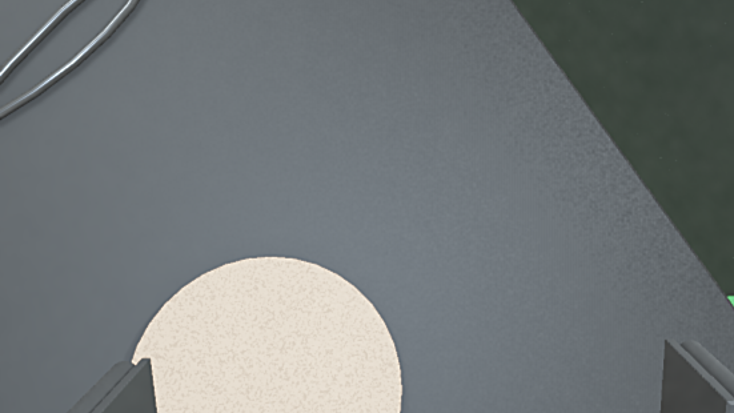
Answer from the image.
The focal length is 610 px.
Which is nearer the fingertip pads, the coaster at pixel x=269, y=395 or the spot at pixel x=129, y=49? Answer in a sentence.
It's the coaster at pixel x=269, y=395.
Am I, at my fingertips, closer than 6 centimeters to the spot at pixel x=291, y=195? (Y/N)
N
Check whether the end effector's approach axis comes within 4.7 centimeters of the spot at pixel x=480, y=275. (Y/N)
Y
